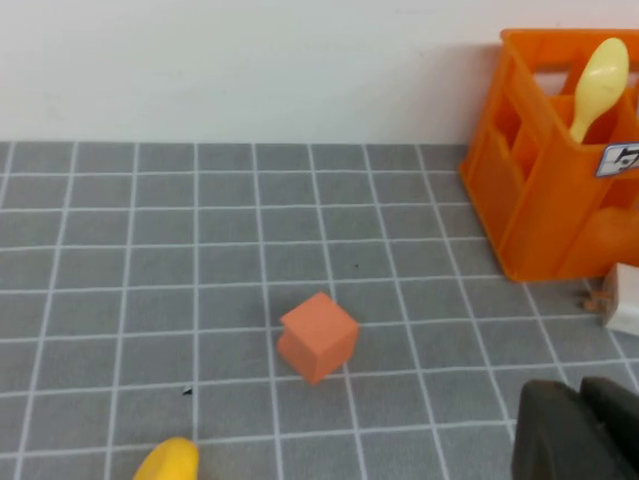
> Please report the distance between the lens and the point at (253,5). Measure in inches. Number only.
20.6
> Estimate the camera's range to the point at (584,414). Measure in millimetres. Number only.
96
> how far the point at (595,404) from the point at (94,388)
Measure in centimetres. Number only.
38.9
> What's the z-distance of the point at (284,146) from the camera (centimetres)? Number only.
62.4
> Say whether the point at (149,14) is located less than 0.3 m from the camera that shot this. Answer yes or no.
no
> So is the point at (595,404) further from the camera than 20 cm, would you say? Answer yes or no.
no
